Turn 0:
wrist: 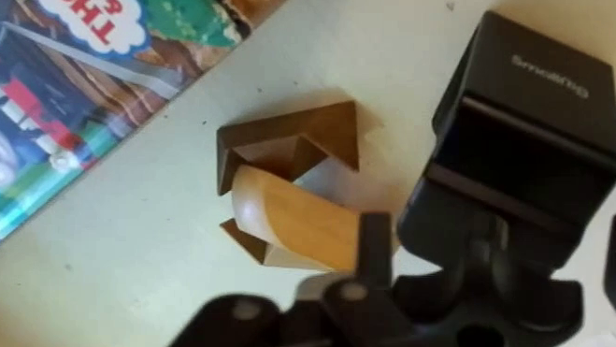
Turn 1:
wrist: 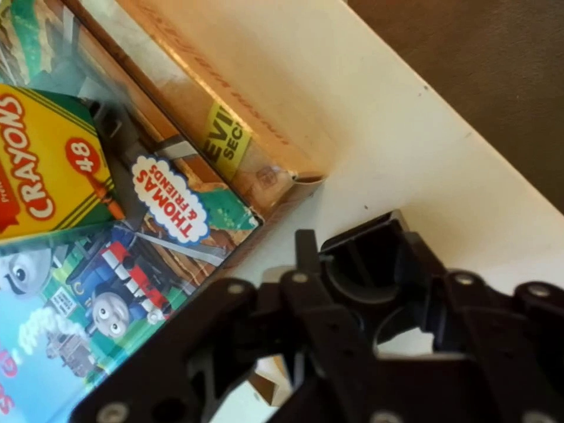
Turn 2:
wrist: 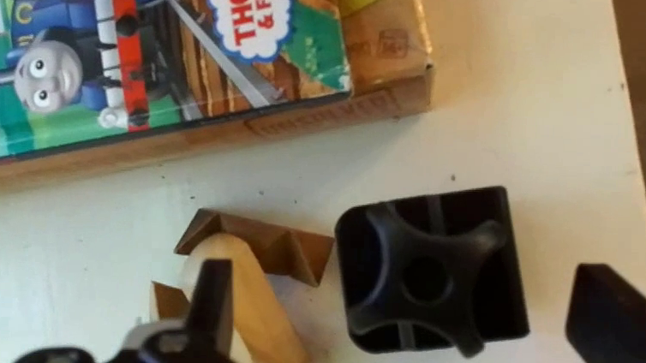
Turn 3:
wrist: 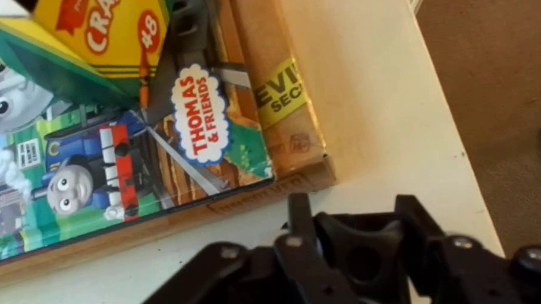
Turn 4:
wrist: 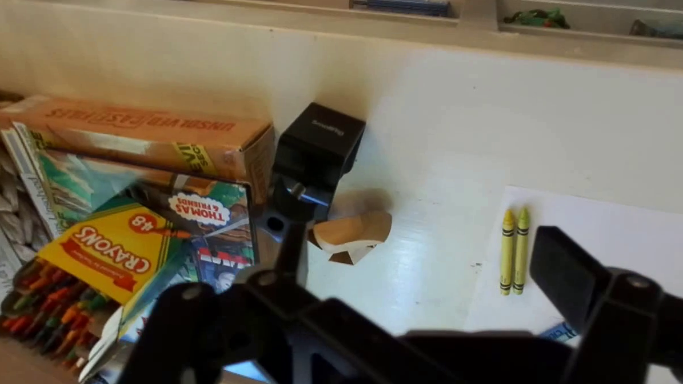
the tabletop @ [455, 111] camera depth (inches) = 12.1
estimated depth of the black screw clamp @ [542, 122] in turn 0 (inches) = 6.7
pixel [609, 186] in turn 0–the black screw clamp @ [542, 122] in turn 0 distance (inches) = 0.9
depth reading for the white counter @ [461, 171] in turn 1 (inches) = 9.3
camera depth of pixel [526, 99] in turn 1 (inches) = 45.2
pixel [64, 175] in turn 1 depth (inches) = 8.4
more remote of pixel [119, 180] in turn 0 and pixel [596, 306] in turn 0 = pixel [119, 180] in turn 0
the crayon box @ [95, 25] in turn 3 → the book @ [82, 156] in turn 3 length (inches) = 3.1
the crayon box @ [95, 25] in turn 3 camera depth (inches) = 7.6
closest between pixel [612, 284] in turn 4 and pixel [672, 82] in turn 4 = pixel [612, 284] in turn 4
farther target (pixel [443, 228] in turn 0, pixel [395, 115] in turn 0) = pixel [395, 115] in turn 0
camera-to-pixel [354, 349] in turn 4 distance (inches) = 3.2
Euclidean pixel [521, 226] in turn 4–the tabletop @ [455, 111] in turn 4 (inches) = 4.3
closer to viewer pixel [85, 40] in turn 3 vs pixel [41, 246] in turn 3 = pixel [85, 40] in turn 3
